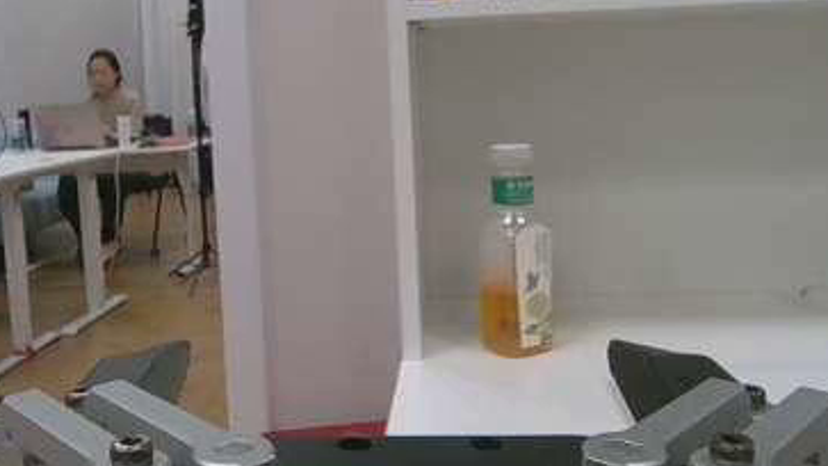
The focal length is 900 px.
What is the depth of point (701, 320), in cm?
96.9
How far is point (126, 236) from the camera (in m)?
5.824
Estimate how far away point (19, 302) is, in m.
3.350
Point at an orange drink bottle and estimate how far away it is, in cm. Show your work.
Position in the image: (512, 254)
Edges: (516, 145), (516, 355)
Apparent span = 355 - 145 = 210 px
Physical span ≈ 20.2 cm
Distance from the camera = focal length · physical span / apparent span = 900 · 20.2 / 210 = 86.6 cm
